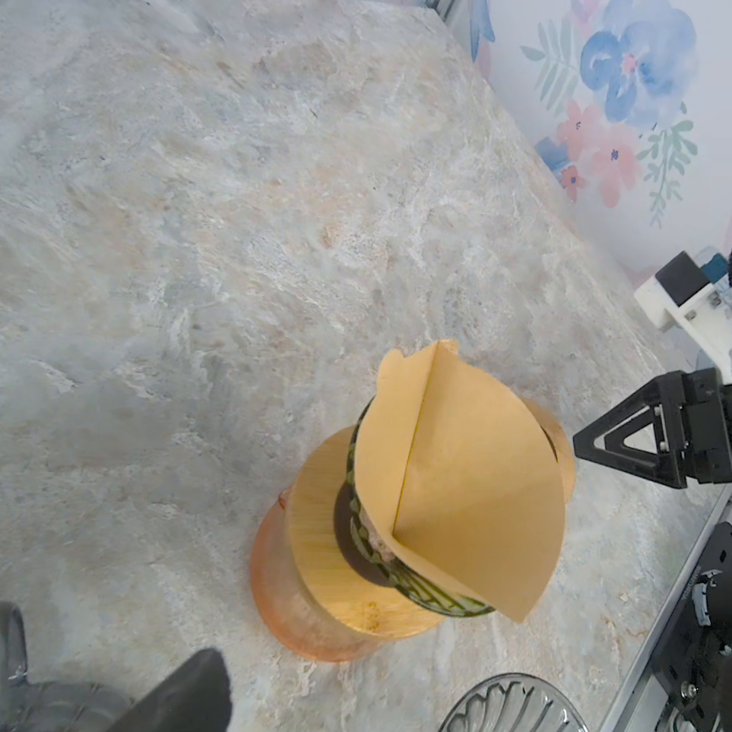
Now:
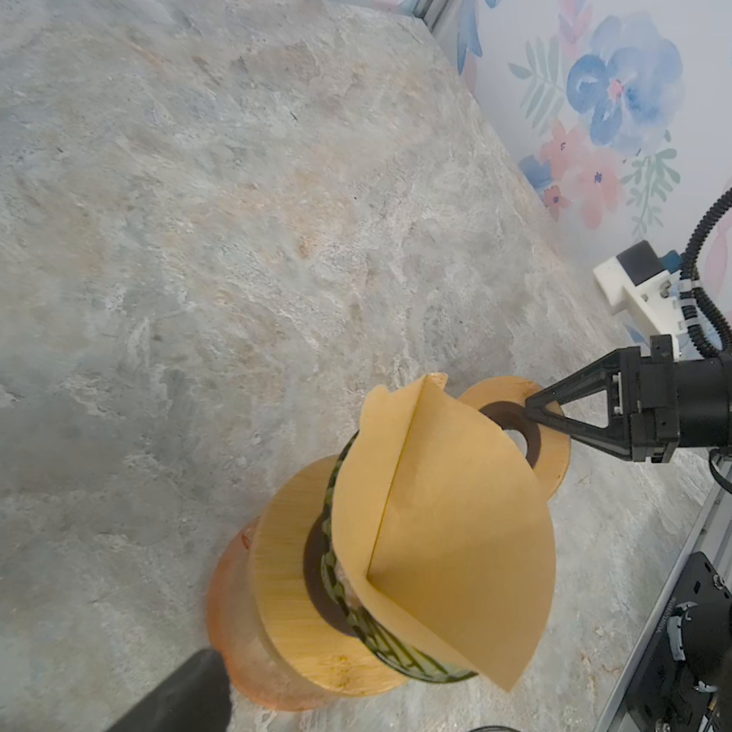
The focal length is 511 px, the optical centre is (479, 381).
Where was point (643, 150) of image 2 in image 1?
[659, 123]
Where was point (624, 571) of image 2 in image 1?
[648, 541]
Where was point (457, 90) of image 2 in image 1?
[471, 77]
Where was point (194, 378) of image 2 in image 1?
[230, 363]
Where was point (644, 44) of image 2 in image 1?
[656, 16]
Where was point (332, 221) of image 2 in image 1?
[353, 211]
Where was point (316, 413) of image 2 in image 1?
[344, 393]
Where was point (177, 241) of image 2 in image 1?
[210, 237]
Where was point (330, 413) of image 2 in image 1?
[356, 393]
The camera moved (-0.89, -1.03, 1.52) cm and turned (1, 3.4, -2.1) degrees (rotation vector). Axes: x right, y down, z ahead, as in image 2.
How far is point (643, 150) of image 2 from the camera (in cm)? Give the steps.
In image 1: (659, 123)
Lens distortion: small, but non-square pixels can throw off triangulation
Depth by eye ≈ 65.8 cm
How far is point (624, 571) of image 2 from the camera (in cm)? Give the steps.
In image 1: (648, 541)
Lens distortion: small, but non-square pixels can throw off triangulation
Depth by eye ≈ 48.3 cm
